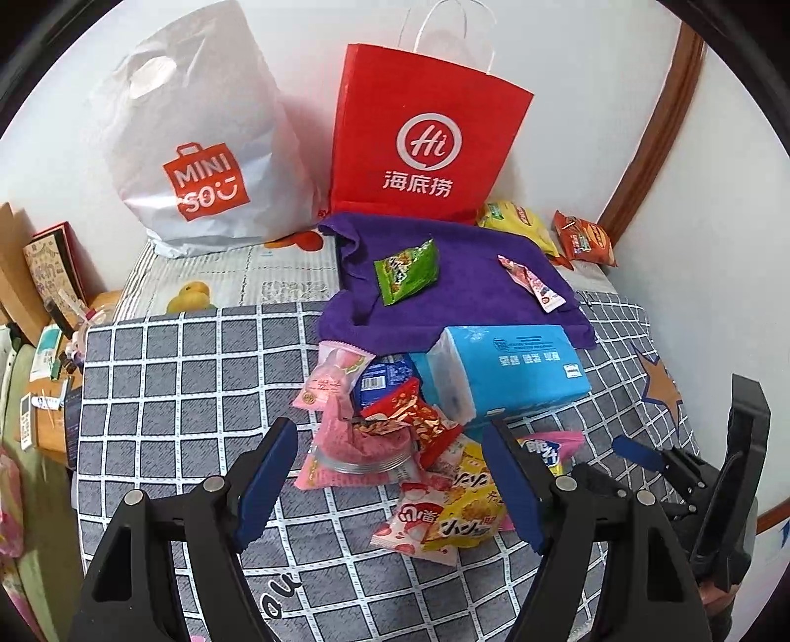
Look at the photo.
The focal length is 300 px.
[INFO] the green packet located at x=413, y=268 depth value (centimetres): 32.4
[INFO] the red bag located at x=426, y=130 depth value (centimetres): 30.4
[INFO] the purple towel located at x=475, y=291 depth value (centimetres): 38.6
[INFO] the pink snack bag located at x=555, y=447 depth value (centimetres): 20.8
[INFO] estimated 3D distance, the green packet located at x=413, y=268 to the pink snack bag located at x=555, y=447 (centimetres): 22.9
